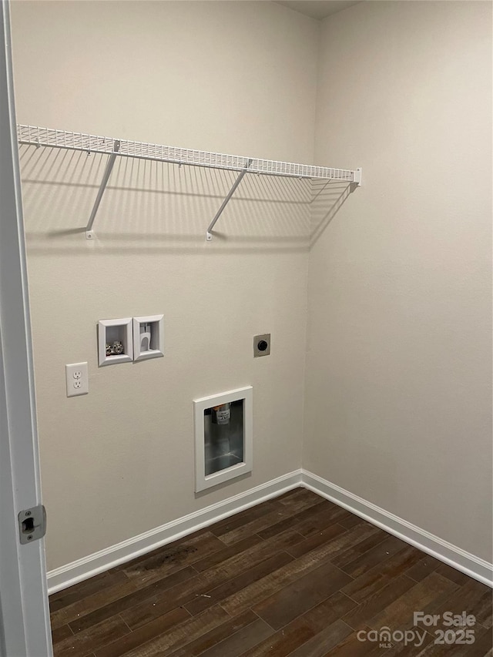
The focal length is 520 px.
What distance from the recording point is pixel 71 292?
6.64 feet

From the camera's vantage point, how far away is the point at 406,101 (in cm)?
232

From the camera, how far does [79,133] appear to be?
1.80m

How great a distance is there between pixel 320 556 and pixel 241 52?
236 cm

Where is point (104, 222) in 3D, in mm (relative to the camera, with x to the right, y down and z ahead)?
(-570, -423, 2072)

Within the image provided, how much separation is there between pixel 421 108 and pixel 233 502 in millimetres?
2118

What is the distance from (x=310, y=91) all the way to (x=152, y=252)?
1271 mm

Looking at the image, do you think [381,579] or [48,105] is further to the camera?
[381,579]

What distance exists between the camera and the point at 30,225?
189cm

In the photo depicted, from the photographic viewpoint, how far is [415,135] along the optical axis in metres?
2.30

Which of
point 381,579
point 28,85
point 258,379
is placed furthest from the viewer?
point 258,379

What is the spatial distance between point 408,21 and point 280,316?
58.2 inches

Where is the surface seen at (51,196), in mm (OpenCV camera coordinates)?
(-727, -493, 1926)

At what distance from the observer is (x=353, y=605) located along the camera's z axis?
6.82 feet

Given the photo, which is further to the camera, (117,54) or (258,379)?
(258,379)

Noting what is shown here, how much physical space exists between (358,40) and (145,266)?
4.97 ft

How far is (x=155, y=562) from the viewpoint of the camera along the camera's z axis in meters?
2.33

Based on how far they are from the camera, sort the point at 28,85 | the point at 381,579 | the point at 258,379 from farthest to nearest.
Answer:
the point at 258,379 > the point at 381,579 > the point at 28,85

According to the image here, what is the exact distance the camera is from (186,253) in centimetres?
235

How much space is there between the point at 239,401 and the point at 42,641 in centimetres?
178

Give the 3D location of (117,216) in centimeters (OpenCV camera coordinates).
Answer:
(-52, -46, 210)

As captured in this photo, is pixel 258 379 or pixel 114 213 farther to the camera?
pixel 258 379

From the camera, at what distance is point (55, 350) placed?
2018 millimetres
